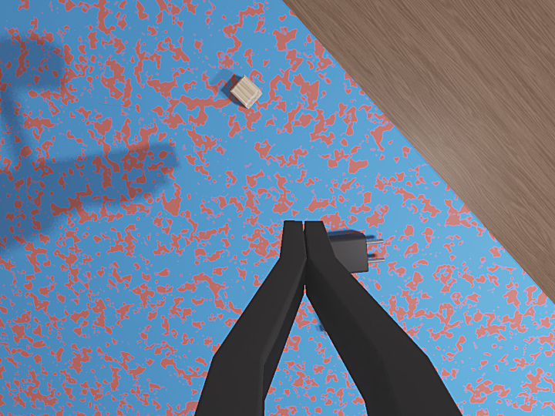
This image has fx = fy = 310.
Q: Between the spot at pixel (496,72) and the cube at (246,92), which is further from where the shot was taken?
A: The spot at pixel (496,72) lies farther out.
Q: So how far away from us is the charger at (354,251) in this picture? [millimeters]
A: 292 mm.
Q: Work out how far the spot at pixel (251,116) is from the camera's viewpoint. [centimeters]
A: Close to 29.4 cm.
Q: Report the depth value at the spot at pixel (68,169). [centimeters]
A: 31.5 cm.
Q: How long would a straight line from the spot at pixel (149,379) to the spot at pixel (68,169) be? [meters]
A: I get 0.246 m.
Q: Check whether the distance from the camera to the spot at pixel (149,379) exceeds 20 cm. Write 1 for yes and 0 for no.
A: 1
